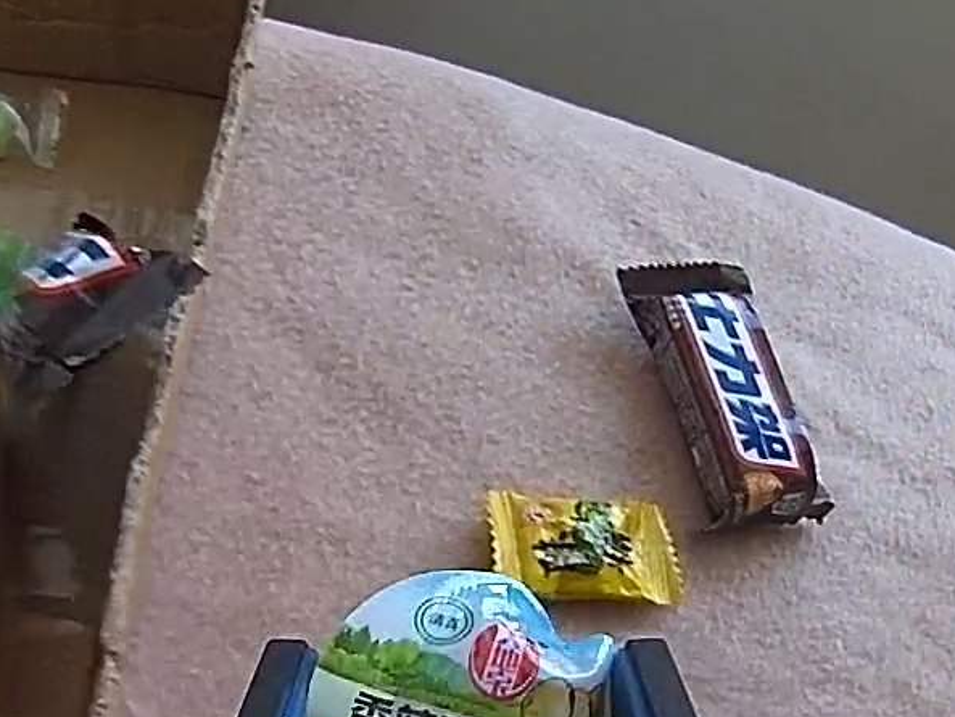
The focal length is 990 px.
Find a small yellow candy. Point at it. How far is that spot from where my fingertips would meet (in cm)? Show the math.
Where the fingertips would meet: at (465, 669), depth ≈ 13.1 cm
Small yellow candy: at (562, 547), depth ≈ 21.8 cm
Ahead = object depth − fingertip depth = 21.8 − 13.1 = 8.7 cm
Right of the fingertips ≈ 2.1 cm
Down from the fingertips ≈ -0.5 cm
Straight-line distance = √(ahead² + right² + down²) = √(8.7² + 2.1² + (-0.5)²) = 9.0 cm
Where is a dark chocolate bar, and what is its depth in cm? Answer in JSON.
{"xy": [696, 321], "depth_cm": 24.7}
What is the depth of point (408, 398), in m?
0.239
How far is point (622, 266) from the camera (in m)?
0.257
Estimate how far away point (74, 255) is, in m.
0.172
